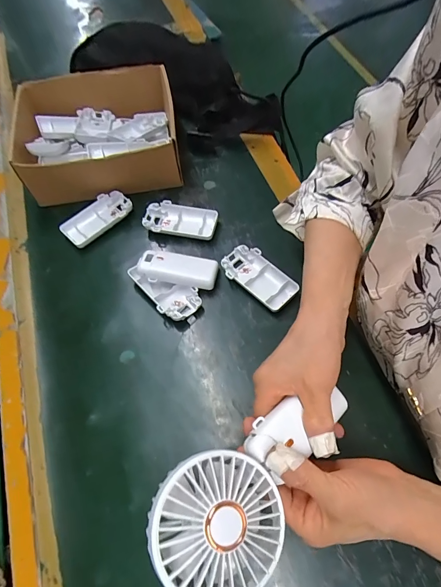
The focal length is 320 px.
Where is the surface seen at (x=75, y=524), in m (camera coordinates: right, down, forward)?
(-0.129, 0.208, 0.268)

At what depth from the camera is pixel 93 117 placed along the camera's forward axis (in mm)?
570

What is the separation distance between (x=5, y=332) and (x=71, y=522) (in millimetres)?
229

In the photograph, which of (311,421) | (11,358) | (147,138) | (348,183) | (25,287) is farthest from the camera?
(147,138)

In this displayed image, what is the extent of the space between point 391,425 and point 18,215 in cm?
54.5

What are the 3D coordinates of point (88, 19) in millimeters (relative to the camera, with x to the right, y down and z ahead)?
(-291, -598, 836)

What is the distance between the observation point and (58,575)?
0.250m

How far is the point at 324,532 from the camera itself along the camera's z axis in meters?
0.196

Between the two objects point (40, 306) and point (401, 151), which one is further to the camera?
point (40, 306)

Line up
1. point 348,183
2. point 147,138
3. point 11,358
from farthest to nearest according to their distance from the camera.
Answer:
point 147,138
point 11,358
point 348,183

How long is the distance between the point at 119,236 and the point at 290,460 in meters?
0.368

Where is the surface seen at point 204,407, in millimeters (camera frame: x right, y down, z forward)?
(-17, 121, 323)

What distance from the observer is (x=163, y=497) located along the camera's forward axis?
180 mm

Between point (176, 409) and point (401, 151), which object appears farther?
point (176, 409)

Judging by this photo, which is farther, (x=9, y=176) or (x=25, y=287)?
(x=9, y=176)

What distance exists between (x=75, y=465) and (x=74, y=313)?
6.94 inches

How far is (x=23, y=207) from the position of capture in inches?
19.87

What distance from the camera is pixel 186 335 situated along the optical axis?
0.368 meters

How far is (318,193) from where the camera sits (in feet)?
1.099

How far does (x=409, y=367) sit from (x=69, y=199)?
48.0 centimetres

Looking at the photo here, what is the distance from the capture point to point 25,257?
449 mm

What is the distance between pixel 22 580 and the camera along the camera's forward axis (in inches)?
9.80

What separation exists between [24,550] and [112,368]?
0.175m
